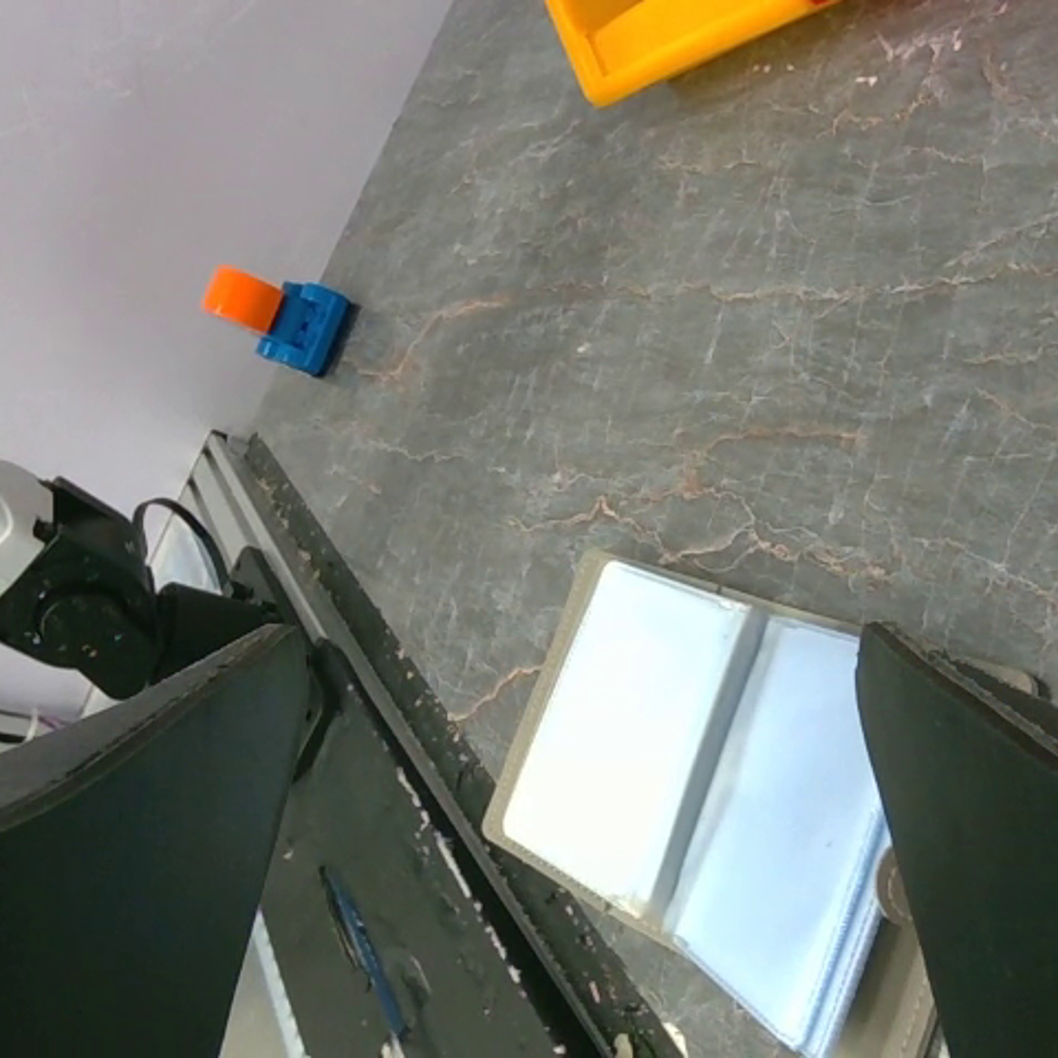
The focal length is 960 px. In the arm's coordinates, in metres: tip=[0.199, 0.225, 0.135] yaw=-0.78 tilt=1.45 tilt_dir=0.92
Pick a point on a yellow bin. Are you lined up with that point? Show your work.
Yellow bin: pixel (635, 56)
Spot straight below the gripper: (972, 781)
Error right in the image ≈ -0.059 m
Error up in the image ≈ 0.294 m
Image right, in the arm's axes = (cos(yaw), sin(yaw)) = (cos(-0.78), sin(-0.78)) = (0.711, -0.703)
Image up, in the arm's axes = (-sin(yaw), cos(yaw)) = (0.703, 0.711)
Move = error right × image right + error up × image up = -0.059 × (0.711, -0.703) + 0.294 × (0.703, 0.711) = (0.165, 0.251) m
Goal = tip + move = (0.199, 0.225) + (0.165, 0.251) = (0.364, 0.476) m
Distance to move = √(0.165² + 0.251²) = 0.300 m
Lined up (within 0.02 m)? 0.300 ≥ 0.02, so no
